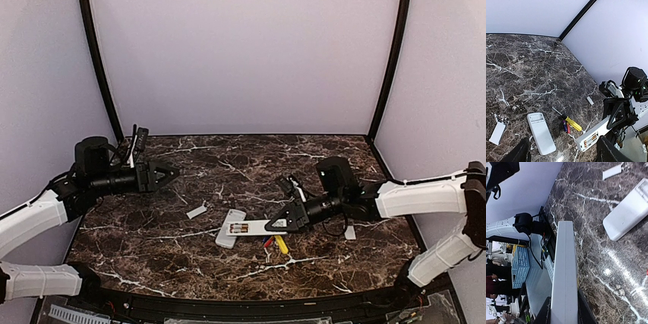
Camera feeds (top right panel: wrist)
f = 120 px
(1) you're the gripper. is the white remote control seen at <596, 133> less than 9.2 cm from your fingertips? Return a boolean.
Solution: false
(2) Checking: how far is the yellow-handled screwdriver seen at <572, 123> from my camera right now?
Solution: 41.2 cm or so.
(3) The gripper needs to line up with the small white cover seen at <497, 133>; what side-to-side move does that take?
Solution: 16.8 cm left to line up with the small white cover seen at <497, 133>.
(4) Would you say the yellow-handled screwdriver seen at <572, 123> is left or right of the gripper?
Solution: Right!
